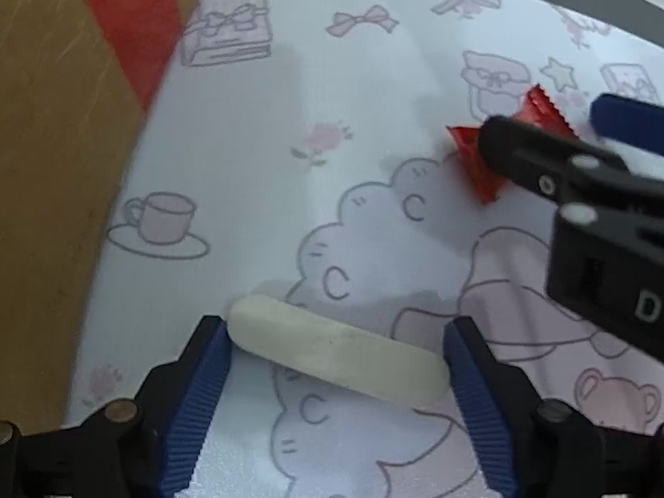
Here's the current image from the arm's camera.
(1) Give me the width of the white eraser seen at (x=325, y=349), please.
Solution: 1.6 cm
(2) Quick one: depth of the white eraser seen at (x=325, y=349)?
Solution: 11.4 cm
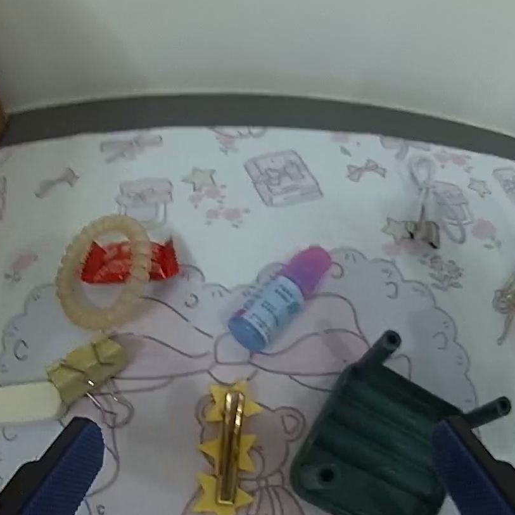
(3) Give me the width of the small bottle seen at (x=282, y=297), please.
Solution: 1.8 cm
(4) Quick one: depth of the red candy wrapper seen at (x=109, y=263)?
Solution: 16.4 cm
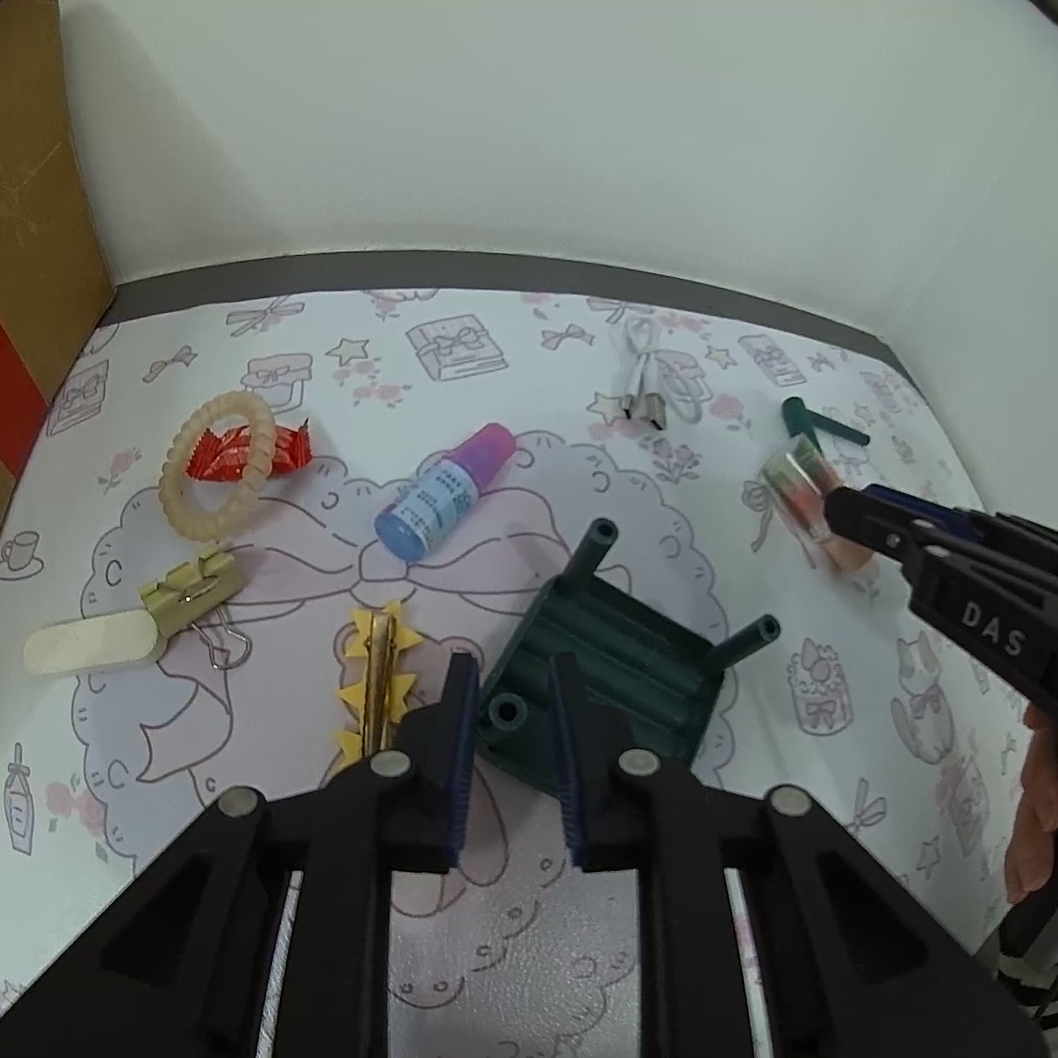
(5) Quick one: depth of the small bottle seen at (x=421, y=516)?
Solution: 14.6 cm
